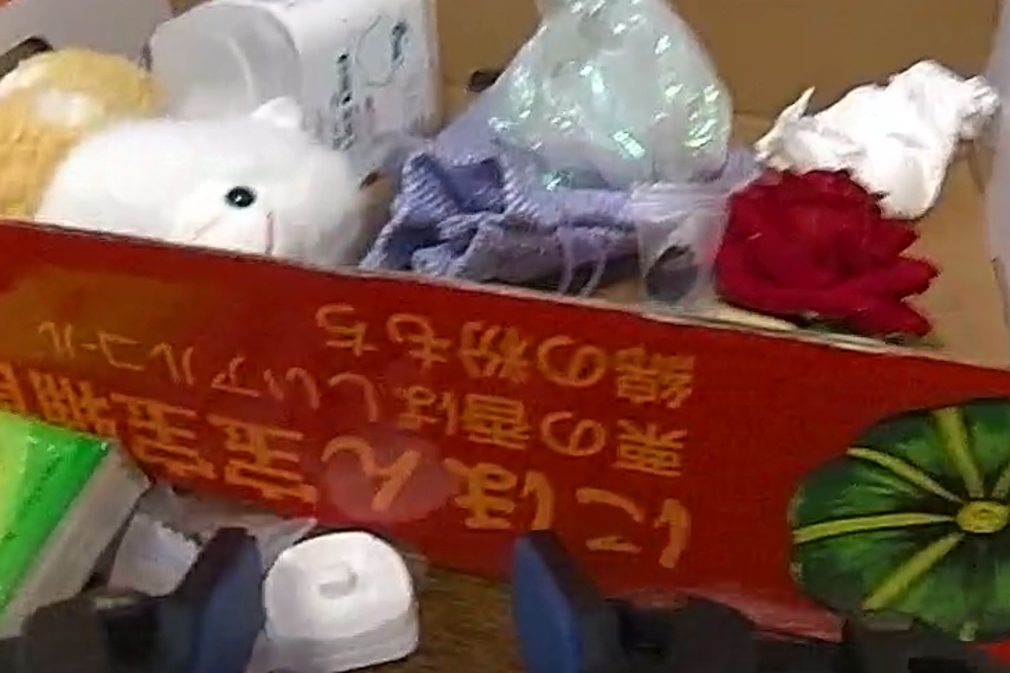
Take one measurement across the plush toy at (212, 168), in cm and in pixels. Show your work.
Physical size: about 7.2 cm
Edges: (72, 148), (360, 190)
Size in pixels = sqrt((360 - 72)^2 + (190 - 148)^2) = 291 px
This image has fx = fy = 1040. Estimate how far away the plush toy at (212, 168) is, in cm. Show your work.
Depth = focal length * physical size / size in pixels = 1040 * 7.2 / 291 = 25.7 cm
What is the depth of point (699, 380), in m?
0.143
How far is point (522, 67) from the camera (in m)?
0.287
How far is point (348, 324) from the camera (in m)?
0.161
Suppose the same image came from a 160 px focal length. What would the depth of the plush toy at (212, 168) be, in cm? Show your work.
Depth = focal length * physical size / size in pixels = 160 * 7.2 / 291 = 4.0 cm
